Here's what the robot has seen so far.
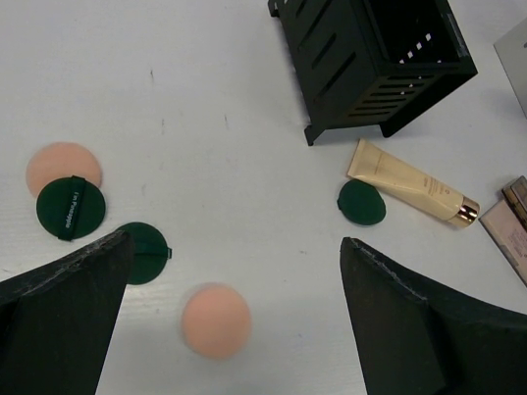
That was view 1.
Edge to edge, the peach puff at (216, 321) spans 2.5 inches.
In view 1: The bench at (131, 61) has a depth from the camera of 15.2 inches.
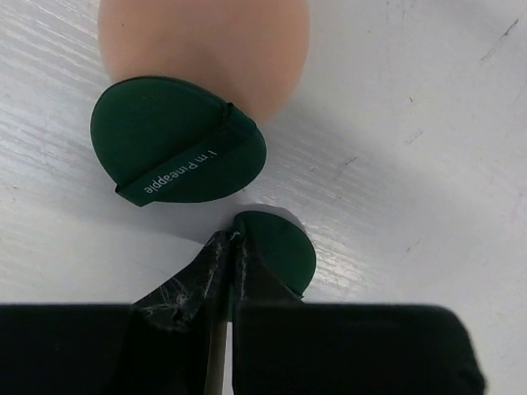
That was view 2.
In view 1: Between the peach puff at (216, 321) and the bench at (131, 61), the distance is 10.5 inches.
